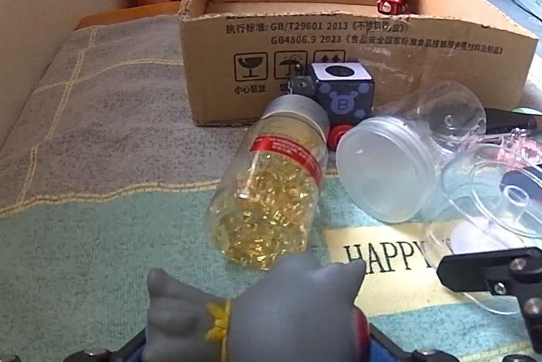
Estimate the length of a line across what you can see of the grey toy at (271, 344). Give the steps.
Actual size ≈ 6.5 cm
Edges: (142, 353), (358, 338)
Apparent size = √((358 - 142)² + (353 - 338)²) = 217 px
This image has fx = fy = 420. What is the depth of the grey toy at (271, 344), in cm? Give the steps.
Distance from the camera = focal length × actual size / apparent size = 420 × 6.5 / 217 = 12.6 cm
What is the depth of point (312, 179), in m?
0.19
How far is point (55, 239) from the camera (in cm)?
20.8
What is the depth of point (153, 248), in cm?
20.4
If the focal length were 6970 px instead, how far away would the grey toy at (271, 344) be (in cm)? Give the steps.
Distance from the camera = focal length × actual size / apparent size = 6970 × 6.5 / 217 = 208.8 cm
